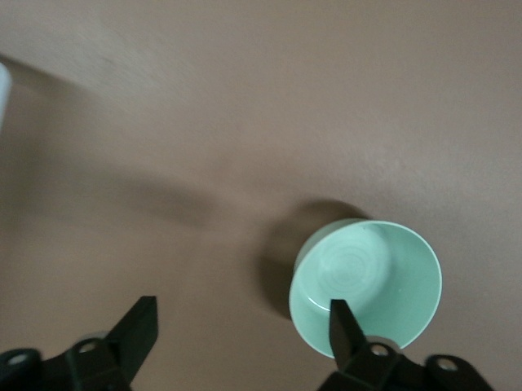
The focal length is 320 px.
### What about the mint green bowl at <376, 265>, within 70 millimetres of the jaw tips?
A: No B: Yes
A: No

